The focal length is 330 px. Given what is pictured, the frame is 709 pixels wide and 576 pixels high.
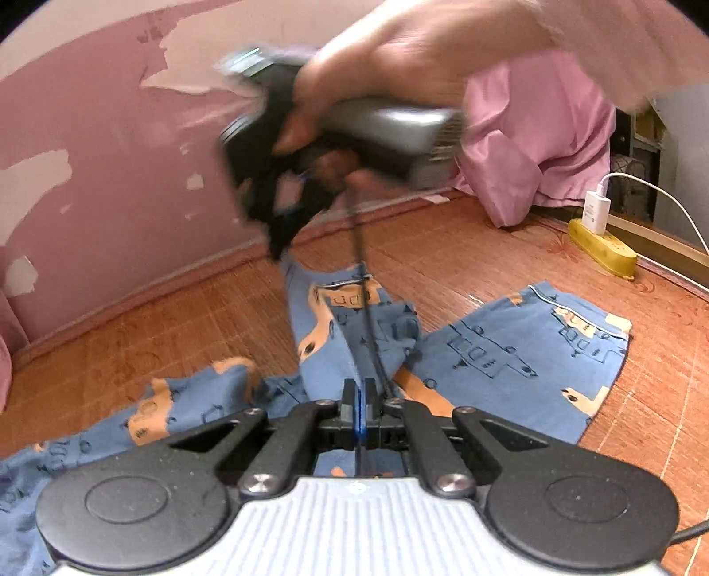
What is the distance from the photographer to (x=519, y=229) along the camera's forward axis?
0.493 m

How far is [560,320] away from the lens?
27.9cm

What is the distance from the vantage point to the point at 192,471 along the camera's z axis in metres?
0.060

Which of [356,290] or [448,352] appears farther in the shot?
[356,290]

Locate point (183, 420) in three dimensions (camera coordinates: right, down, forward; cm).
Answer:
(-12.1, 7.9, 19.4)

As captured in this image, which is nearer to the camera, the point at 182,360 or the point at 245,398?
the point at 245,398

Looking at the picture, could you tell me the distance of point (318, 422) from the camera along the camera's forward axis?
9.6cm

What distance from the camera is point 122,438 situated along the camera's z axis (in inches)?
7.22

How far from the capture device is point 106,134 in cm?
33.0

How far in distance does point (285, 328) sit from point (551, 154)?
57.5 centimetres

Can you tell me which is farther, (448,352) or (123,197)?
(123,197)

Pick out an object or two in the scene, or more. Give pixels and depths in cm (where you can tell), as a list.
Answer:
- blue patterned pants (510, 355): 25.2 cm
- pink draped cloth (532, 146): 50.2 cm
- white charger (596, 211): 38.4 cm
- orange wood-pattern floor (177, 319): 33.8 cm
- yellow power strip (603, 248): 37.4 cm
- thin dark cable (364, 310)

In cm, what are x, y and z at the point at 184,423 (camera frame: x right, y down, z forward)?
(-11.9, 8.1, 19.2)

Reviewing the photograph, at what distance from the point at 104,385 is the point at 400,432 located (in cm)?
30.9

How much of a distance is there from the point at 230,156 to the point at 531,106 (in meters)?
0.587

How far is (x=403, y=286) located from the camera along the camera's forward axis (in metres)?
0.363

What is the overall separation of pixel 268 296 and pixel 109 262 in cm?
29.9

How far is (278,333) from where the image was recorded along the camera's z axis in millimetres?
305
